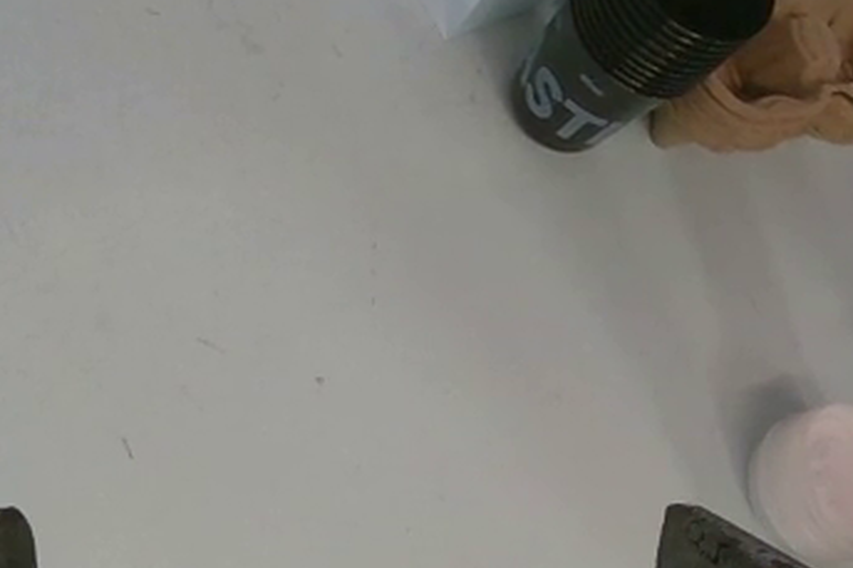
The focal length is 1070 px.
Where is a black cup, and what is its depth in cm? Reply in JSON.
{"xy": [668, 1], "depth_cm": 56.4}
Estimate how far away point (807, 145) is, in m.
0.757
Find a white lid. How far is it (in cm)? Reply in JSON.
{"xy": [826, 465], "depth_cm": 62.3}
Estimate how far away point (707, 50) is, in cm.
52.9
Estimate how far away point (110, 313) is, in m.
0.501
